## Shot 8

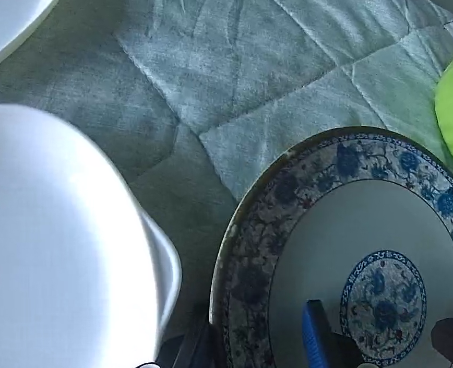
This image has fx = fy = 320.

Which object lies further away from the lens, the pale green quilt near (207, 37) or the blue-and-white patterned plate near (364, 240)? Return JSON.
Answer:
{"estimate": "pale green quilt"}
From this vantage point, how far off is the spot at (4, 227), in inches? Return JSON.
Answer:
{"estimate_in": 4.3}
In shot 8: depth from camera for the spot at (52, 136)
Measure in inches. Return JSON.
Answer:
{"estimate_in": 4.3}
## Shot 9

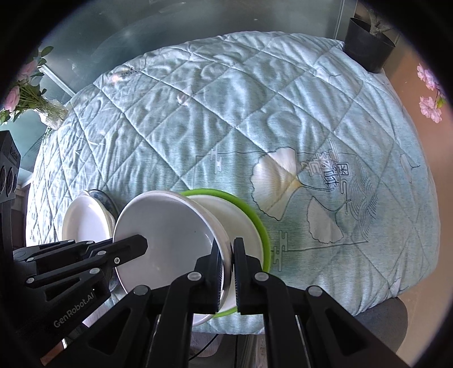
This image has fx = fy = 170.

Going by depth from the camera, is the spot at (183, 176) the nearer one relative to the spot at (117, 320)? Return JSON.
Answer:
{"estimate": false}
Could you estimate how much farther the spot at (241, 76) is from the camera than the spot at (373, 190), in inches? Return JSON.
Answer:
{"estimate_in": 2.8}
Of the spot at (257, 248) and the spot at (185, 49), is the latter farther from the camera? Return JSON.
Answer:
{"estimate": true}
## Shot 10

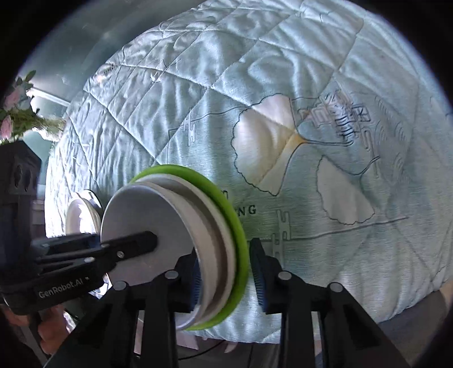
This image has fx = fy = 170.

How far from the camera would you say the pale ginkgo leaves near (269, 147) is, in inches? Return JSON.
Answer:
{"estimate_in": 5.4}
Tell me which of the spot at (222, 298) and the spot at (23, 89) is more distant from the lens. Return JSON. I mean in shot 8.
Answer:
{"estimate": "spot at (23, 89)"}
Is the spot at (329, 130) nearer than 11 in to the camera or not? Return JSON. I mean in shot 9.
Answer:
{"estimate": true}
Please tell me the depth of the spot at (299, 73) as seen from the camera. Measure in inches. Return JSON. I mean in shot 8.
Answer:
{"estimate_in": 6.6}
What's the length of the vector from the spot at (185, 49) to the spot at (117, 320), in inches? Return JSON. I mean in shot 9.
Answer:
{"estimate_in": 18.2}
